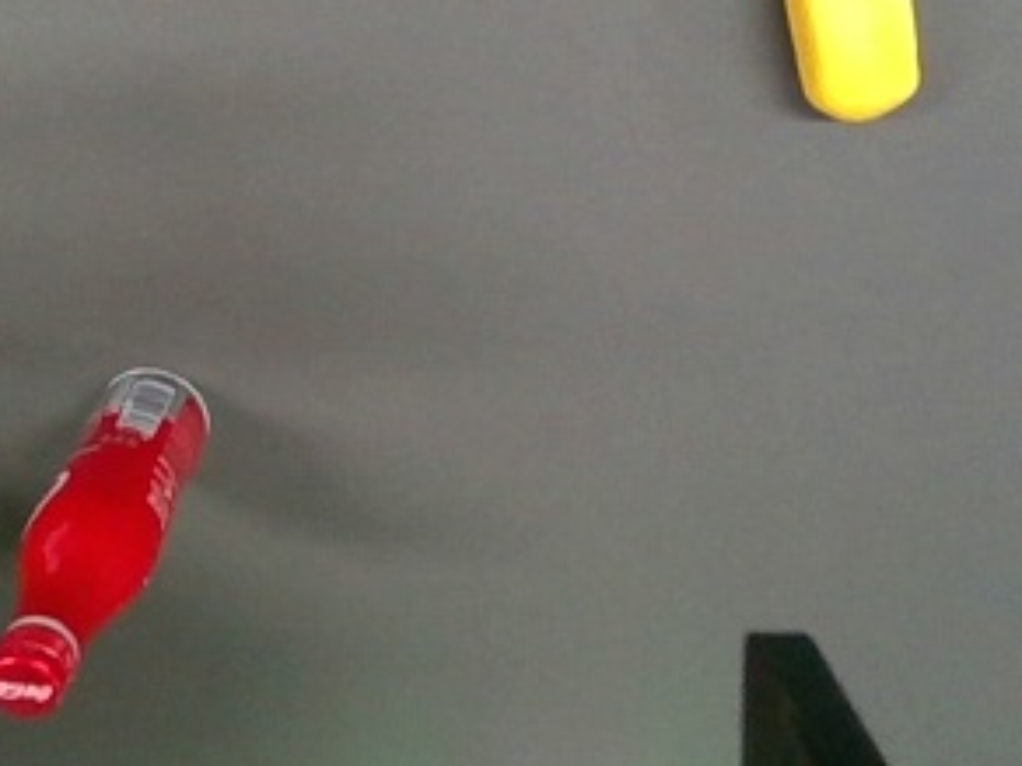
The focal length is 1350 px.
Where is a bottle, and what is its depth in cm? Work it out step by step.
Location: (92, 536)
Edge pixels: (35, 509), (149, 577)
Apparent size = √((149 - 35)² + (577 - 509)²) = 133 px
Real size ≈ 5.2 cm
Distance = focal length × real size / apparent size = 1350 × 5.2 / 133 = 52.8 cm
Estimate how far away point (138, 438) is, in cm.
57.2
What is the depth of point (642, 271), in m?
0.593
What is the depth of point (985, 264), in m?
0.585
